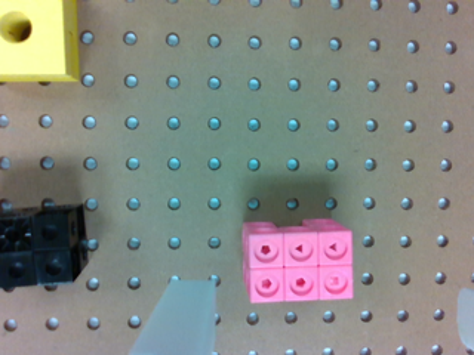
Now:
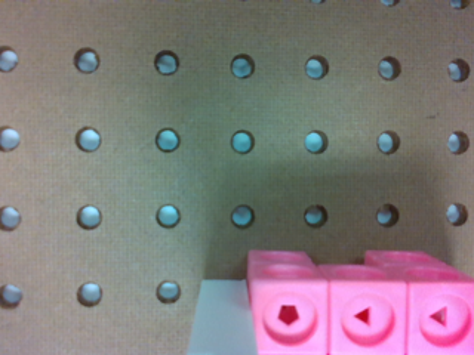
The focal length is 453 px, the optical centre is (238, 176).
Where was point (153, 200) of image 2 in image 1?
[206, 195]
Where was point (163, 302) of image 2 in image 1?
[211, 248]
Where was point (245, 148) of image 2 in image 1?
[255, 167]
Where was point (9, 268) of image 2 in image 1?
[134, 229]
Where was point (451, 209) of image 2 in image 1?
[366, 200]
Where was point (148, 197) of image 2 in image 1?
[204, 193]
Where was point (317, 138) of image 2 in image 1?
[294, 162]
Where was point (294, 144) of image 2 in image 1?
[281, 165]
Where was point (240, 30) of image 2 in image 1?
[253, 105]
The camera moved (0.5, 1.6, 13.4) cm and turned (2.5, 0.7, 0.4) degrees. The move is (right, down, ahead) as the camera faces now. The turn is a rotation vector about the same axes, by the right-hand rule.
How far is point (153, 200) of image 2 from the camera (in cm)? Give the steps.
Same point in image 1: (206, 195)
Lens distortion: small
With the camera's turn undone = (206, 195) rotated by (-2.5, -0.7, -0.4) degrees = (201, 215)
Shift in x = 201 − 153 = 48 px
Pixels from centre = 201 − 238 = -37 px
Depth = (focal length × move right − pixels from centre × move ahead) / shift = (453 × 0.5 − (-37) × 13.4) / 48 = (226.5 − (-495.8)) / 48 = 722.3 / 48 = 15.0 cm
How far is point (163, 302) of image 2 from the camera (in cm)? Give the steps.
Same point in image 1: (211, 248)
Lens distortion: small
With the camera's turn undone = (211, 248) rotated by (-2.5, -0.7, -0.4) degrees = (206, 269)
Shift in x = 206 − 163 = 43 px
Pixels from centre = 206 − 238 = -32 px
Depth = (focal length × move right − pixels from centre × move ahead) / shift = (453 × 0.5 − (-32) × 13.4) / 43 = (226.5 − (-428.8)) / 43 = 655.3 / 43 = 15.2 cm
